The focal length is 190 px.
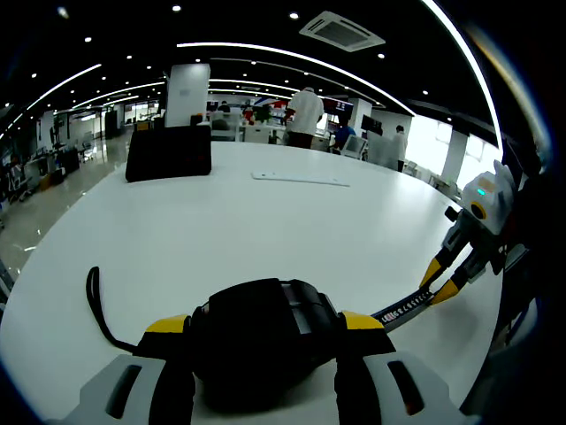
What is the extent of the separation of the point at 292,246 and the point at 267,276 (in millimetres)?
66

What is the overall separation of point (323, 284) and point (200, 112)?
5832mm

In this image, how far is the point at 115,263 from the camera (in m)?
0.166

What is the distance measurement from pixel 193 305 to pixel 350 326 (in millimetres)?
136

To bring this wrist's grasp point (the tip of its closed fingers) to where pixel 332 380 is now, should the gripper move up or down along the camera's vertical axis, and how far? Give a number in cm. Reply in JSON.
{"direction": "down", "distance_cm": 6.7}

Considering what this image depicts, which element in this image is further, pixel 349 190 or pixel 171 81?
pixel 171 81

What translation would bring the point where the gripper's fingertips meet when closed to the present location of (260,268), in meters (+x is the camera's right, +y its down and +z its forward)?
(-0.017, -0.008, 0.092)

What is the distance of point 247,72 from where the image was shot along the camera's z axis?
473.7cm

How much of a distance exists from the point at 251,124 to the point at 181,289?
3.806m

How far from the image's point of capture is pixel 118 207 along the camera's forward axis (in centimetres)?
26.4

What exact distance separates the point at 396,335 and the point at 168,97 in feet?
20.230

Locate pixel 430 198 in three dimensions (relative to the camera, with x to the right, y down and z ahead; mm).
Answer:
(826, -129, 721)

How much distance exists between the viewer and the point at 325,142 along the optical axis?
346.8 cm

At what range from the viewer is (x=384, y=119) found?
17.764ft

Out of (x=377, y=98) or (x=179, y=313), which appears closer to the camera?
(x=179, y=313)

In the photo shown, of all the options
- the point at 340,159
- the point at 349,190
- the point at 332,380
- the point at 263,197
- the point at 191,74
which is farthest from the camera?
the point at 191,74

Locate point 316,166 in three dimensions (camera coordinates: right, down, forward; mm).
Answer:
(168, -220, 688)

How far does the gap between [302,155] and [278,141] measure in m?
2.994

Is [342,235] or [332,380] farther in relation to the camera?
[342,235]

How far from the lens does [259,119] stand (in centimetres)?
346.0

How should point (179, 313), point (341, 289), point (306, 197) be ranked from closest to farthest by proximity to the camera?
point (179, 313), point (341, 289), point (306, 197)

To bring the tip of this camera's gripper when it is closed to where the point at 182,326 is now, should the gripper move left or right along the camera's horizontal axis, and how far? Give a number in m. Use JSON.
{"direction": "left", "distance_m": 0.049}

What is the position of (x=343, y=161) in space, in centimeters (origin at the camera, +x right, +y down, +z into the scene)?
(38.2, -33.1, 92.1)

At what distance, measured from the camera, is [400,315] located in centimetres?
15.4

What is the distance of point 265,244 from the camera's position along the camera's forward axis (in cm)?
24.6

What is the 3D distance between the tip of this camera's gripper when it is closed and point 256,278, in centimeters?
8.2

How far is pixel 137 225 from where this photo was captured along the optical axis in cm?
23.4
